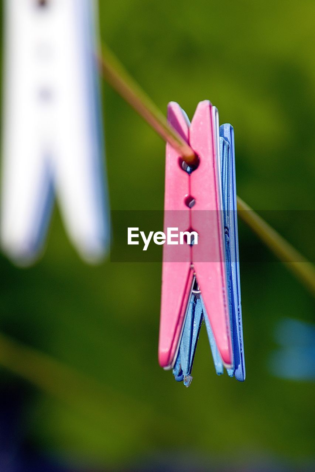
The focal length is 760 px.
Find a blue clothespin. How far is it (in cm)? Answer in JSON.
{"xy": [232, 281], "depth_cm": 20.7}
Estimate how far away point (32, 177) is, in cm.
15.4
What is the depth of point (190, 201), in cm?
19.9
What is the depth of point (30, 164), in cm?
15.5
